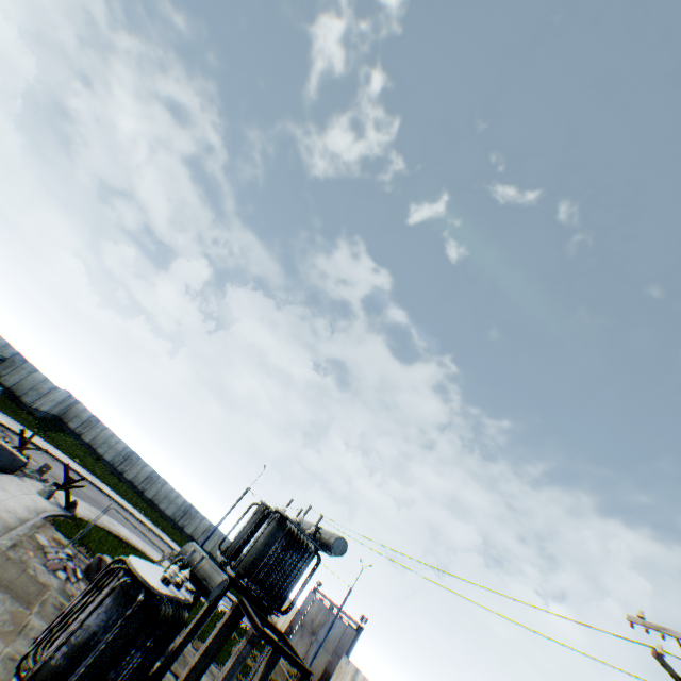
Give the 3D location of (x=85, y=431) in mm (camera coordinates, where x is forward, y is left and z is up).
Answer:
(44906, 33610, -11998)

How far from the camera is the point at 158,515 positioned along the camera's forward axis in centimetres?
4397

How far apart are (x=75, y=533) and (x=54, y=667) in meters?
13.0

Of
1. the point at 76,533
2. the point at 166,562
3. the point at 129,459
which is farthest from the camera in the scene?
the point at 129,459

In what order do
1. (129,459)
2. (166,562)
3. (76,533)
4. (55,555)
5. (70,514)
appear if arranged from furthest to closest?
(129,459) → (166,562) → (70,514) → (76,533) → (55,555)

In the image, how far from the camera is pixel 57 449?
31.0 m

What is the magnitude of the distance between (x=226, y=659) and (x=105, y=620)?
15.3 metres

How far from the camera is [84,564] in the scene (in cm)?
1538

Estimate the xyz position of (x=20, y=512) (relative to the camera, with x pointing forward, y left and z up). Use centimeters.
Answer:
(1477, 1387, -746)

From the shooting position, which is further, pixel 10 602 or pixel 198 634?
pixel 198 634

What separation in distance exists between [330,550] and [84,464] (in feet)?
108

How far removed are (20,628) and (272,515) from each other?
797 cm

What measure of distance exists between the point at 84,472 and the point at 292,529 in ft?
92.4

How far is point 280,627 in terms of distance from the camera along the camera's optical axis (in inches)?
1563

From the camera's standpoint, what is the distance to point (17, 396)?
33.4m

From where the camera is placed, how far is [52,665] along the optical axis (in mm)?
7457

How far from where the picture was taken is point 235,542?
15.7 metres

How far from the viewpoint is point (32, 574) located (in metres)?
11.6

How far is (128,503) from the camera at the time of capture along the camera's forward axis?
116 feet

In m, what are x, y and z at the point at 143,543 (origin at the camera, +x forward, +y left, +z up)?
(26.64, 15.44, -15.86)

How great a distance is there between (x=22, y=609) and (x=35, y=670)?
3921 mm

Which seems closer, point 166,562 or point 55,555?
point 55,555

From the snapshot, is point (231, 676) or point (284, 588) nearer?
point (231, 676)
